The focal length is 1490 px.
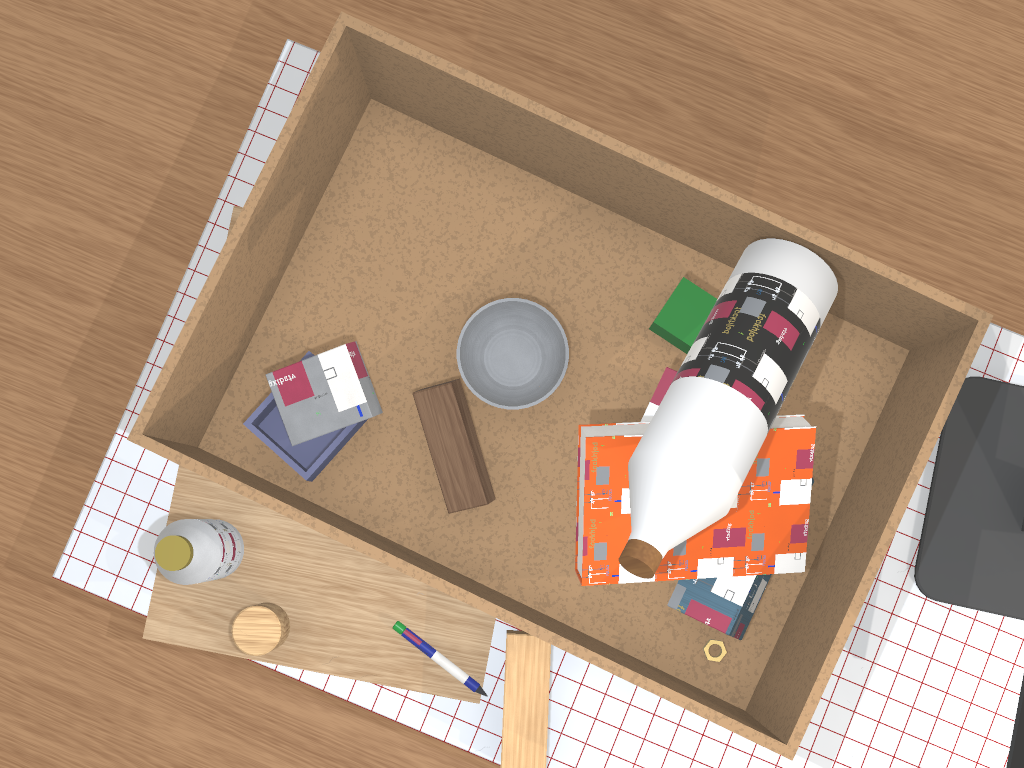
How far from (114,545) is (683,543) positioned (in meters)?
0.551

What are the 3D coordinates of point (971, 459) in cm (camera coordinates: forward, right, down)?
(142.8, 44.1, 7.2)

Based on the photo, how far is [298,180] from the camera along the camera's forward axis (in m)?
1.337

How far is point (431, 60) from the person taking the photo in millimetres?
1250

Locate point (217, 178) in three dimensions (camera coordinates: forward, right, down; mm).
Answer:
(2084, -412, -288)

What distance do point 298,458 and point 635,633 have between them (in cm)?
36.4

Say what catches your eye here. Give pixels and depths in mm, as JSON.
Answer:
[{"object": "cylinder", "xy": [260, 628], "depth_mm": 1367}, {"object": "box", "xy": [324, 393], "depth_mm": 1374}]

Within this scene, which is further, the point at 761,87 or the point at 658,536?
the point at 761,87

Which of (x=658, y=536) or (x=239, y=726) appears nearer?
(x=658, y=536)

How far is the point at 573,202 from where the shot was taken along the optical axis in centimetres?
145.9

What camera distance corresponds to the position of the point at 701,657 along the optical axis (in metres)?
1.418

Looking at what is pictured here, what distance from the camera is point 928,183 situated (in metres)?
2.081

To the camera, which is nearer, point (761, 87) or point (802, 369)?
point (802, 369)

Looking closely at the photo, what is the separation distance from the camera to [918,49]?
2099mm

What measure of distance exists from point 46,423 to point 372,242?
2.643 ft

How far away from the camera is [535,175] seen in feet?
4.792

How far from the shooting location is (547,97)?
82.41 inches

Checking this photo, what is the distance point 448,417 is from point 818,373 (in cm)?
36.2
